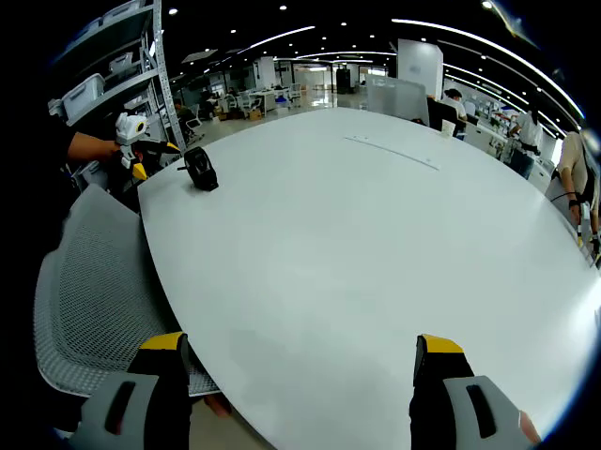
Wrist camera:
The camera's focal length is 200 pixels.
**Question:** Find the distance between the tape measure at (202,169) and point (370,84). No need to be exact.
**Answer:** About 105 centimeters.

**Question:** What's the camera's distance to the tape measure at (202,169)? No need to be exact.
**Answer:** About 36 centimeters.

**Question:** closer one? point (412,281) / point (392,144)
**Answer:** Point (412,281).

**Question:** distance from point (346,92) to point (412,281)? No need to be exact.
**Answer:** About 602 centimeters.

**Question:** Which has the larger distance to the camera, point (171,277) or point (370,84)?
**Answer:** Point (370,84).

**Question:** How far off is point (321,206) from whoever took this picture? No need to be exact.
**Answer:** About 29 centimeters.

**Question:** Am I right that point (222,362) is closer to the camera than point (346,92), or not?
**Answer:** Yes.

